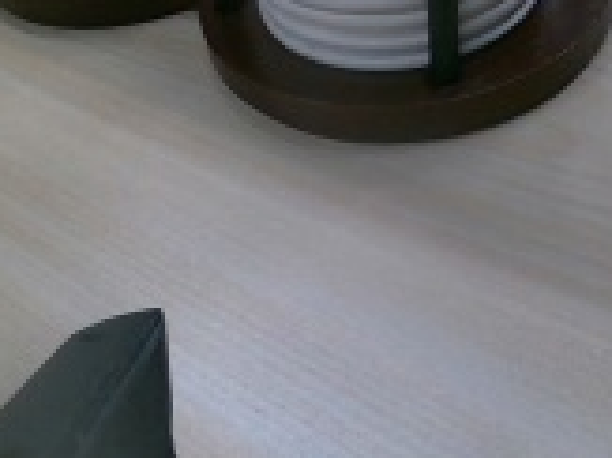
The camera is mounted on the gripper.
Relative to the camera, pixel [501, 448] sits at a depth of 0.138 metres.
As the crow flies, pixel [125, 332] to pixel [174, 320] is 0.076 metres.
Pixel [565, 275] has a depth from the camera of 0.159 metres.
From where the picture was taken, pixel [287, 448] is about 0.146 metres away.
